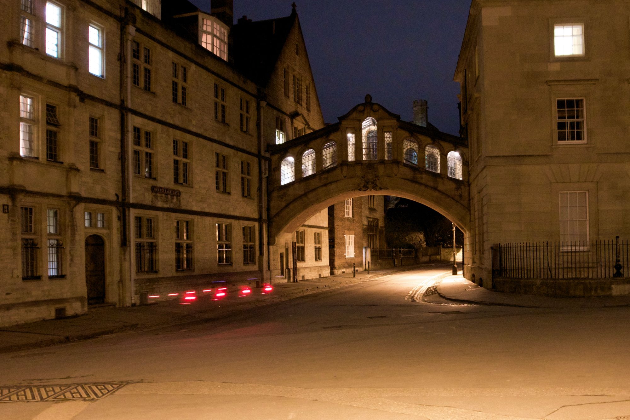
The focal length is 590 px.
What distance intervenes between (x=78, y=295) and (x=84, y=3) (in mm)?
8897

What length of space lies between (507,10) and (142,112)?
14508mm

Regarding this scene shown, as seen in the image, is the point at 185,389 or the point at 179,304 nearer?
the point at 185,389

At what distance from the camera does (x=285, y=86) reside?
33750mm

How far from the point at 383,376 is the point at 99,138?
14.4 meters

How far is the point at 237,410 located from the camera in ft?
21.4

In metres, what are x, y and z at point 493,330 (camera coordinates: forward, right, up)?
(12.16, 3.65, -2.47)

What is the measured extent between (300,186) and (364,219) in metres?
18.0

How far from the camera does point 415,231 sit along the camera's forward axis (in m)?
68.2

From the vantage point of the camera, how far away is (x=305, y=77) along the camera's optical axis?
3731 cm

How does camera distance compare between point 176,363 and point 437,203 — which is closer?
point 176,363

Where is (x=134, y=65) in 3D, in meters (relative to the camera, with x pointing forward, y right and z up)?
(21.25, -6.46, 5.18)

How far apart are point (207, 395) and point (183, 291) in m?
16.4

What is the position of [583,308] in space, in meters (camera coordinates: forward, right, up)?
(16.83, 7.60, -2.79)

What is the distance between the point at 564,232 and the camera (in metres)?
22.9

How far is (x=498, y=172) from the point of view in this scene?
23094 millimetres

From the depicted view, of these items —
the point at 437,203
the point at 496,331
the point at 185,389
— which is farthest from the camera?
the point at 437,203

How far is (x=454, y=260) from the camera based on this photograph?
39031 mm

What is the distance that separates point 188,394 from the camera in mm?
7270

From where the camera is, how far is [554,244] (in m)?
22.7

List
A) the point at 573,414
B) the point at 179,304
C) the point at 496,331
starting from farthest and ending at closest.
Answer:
the point at 179,304 → the point at 496,331 → the point at 573,414

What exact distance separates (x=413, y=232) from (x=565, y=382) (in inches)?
2385

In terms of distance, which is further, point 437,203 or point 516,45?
point 437,203
